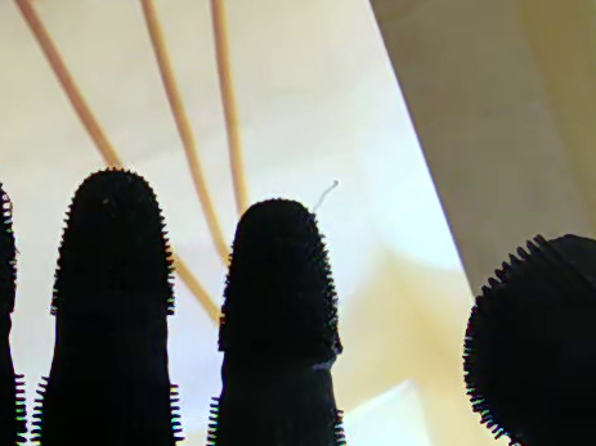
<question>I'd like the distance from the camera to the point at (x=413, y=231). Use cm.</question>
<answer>73.3 centimeters</answer>
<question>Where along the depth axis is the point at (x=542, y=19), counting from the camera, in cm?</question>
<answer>29.1 centimeters</answer>
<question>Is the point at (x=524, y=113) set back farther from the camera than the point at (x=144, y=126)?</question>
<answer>no</answer>
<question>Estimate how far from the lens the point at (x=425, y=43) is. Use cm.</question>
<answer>33.8 centimeters</answer>
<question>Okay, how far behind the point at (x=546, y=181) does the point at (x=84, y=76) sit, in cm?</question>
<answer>23.9 centimeters</answer>
